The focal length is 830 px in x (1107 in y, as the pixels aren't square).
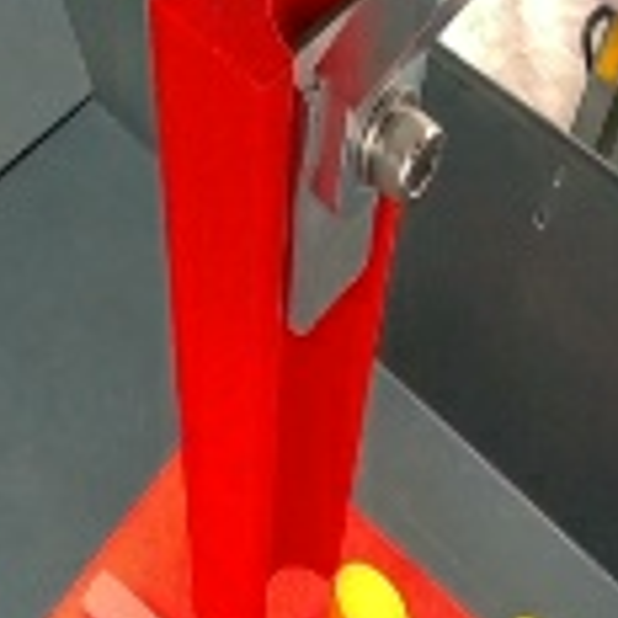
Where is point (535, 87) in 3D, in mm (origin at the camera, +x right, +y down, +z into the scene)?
(159, -116, 615)

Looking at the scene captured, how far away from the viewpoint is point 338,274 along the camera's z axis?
0.16 meters

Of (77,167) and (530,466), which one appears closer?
(530,466)

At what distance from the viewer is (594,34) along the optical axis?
23.44 inches

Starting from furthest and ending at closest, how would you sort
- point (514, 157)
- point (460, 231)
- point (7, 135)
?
1. point (7, 135)
2. point (460, 231)
3. point (514, 157)

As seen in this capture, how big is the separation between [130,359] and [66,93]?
0.18 metres

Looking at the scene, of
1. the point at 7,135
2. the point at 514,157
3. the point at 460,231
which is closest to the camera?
the point at 514,157

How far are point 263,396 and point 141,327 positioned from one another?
371 mm

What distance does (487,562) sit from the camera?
0.47 metres

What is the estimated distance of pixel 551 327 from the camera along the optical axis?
17.60 inches

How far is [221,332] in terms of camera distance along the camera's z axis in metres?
0.16

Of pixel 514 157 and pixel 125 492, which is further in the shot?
pixel 125 492

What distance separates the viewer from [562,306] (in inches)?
17.29

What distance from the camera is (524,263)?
445 mm

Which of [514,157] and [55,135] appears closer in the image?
[514,157]

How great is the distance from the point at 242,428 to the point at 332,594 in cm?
19.6

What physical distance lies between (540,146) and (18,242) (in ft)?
1.08

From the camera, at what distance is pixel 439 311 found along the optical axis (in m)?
0.49

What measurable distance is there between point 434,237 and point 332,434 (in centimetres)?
28.3

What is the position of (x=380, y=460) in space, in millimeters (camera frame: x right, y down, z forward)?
(42, 68, 492)

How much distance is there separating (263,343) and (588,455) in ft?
1.14

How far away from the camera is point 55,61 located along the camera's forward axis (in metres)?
0.59

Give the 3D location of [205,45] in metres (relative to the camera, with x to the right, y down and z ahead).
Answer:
(-0.015, -0.029, 0.123)
